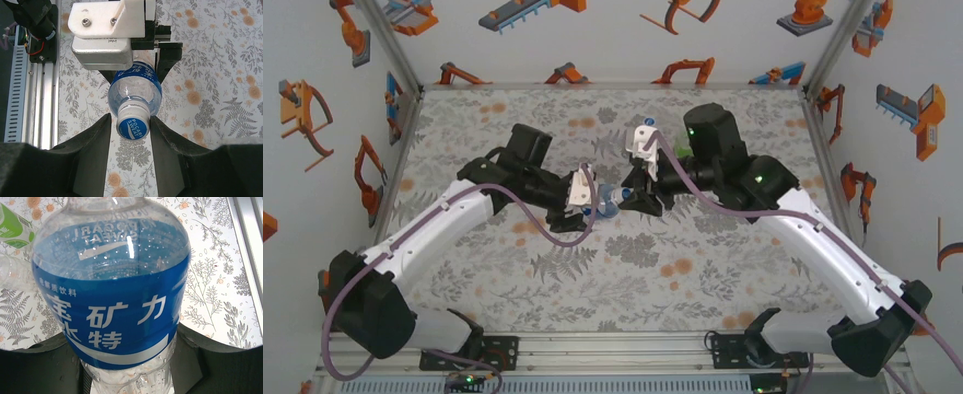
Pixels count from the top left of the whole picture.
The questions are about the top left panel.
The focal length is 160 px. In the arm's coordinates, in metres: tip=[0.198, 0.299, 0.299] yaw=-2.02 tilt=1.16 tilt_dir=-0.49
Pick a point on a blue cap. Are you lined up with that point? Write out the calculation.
Blue cap: at (132, 122)
Where the gripper would land if lowered straight down: (130, 118)
Offset right in the image: about 0.000 m
Offset up in the image: about -0.005 m
Image right, in the arm's axes = (cos(yaw), sin(yaw)) = (cos(-2.02), sin(-2.02)) = (-0.434, -0.901)
Image up, in the arm's axes = (-sin(yaw), cos(yaw)) = (0.901, -0.434)
Move = offset right * image right + offset up * image up = 0.000 * (-0.434, -0.901) + (-0.005) * (0.901, -0.434) = (-0.005, 0.002) m
New position = tip + move = (0.198, 0.299) + (-0.005, 0.002) = (0.193, 0.301) m
Distance to move = sqrt((-0.005)^2 + 0.002^2) = 0.005 m
Lined up (within 0.02 m)? 0.005 < 0.02, so yes
